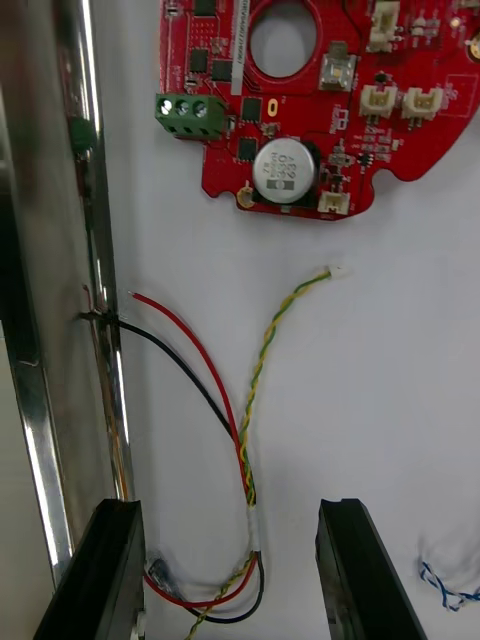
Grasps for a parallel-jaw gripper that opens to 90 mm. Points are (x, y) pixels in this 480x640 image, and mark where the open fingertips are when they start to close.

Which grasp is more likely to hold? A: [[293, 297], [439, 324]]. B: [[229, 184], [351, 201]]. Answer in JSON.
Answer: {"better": "B", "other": "misses"}

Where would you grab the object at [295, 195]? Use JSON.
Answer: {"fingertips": [[277, 238], [307, 97]]}

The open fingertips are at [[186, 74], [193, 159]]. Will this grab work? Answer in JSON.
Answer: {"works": true}

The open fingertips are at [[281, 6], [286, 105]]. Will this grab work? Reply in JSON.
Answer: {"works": false, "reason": "misses"}

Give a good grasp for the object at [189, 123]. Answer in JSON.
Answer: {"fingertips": [[196, 55], [197, 175]]}

